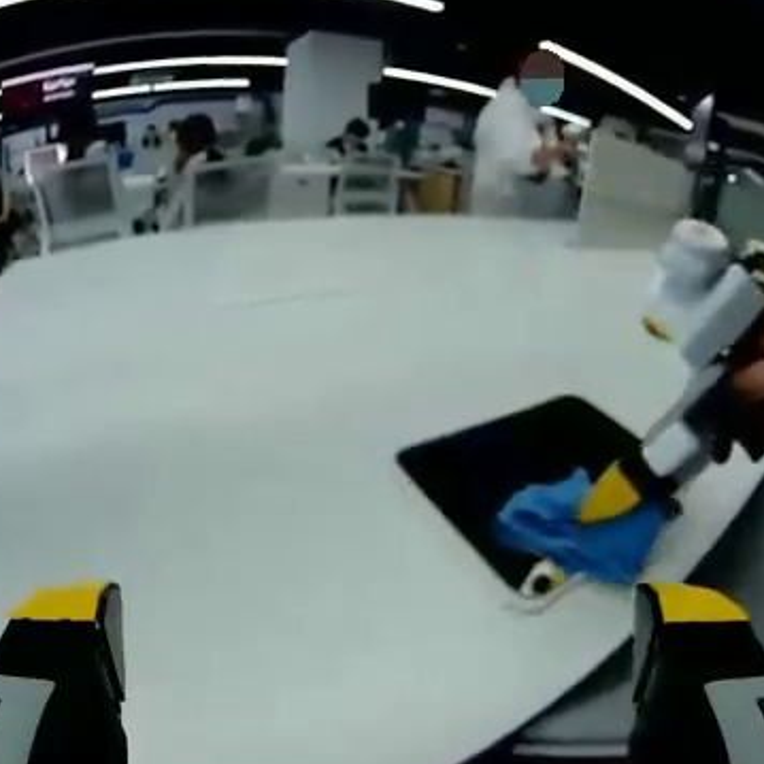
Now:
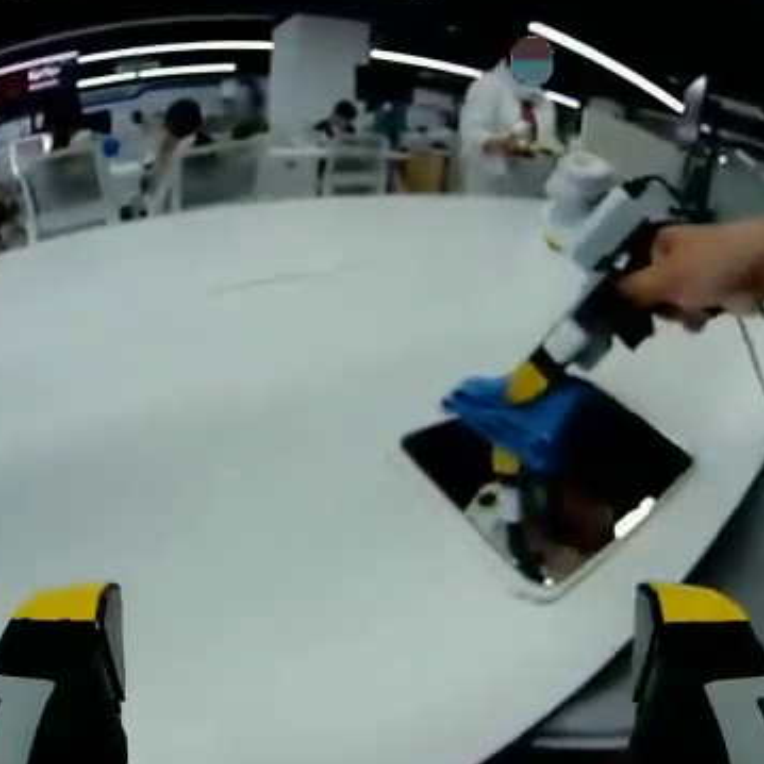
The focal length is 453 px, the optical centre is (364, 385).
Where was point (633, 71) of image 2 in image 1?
[642, 89]
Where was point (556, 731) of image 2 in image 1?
[539, 737]
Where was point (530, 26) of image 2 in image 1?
[542, 45]
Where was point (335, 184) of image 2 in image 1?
[346, 202]
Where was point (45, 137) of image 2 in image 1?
[60, 147]
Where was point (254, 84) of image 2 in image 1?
[268, 99]
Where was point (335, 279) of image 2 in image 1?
[342, 298]
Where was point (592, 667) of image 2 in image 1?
[577, 674]
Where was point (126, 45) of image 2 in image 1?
[141, 58]
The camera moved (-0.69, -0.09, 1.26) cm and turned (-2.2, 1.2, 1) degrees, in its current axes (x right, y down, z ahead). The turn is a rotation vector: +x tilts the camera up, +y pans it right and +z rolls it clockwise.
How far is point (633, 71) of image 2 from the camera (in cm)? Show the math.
Same point in image 1: (642, 89)
Lens distortion: too large to triangulate
Depth ≈ 380.9 cm
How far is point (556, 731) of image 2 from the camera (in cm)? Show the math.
Same point in image 1: (539, 737)
Lens distortion: too large to triangulate
Depth ≈ 16.1 cm
